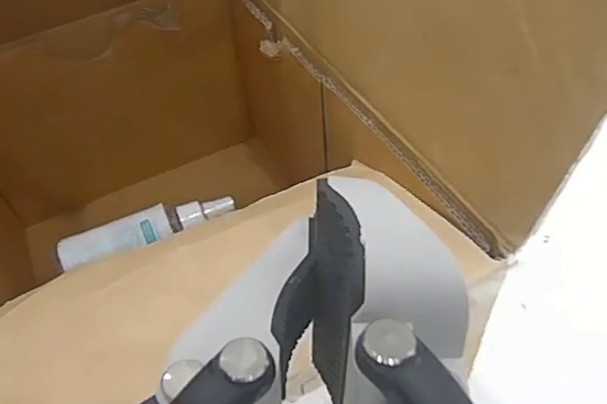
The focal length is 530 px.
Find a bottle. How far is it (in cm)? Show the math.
Location: (134, 230)
Endpoints: (59, 258), (228, 197)
Apparent span = √((228 − 59)² + (258 − 197)²) = 180 px
Actual span ≈ 12.9 cm
Depth = focal length × actual span ÷ apparent span = 530 × 12.9 ÷ 180 = 38.0 cm
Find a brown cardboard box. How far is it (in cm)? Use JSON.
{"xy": [433, 12], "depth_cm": 22.1}
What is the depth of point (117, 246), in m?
0.383
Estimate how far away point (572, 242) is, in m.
0.397
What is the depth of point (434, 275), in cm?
9.6
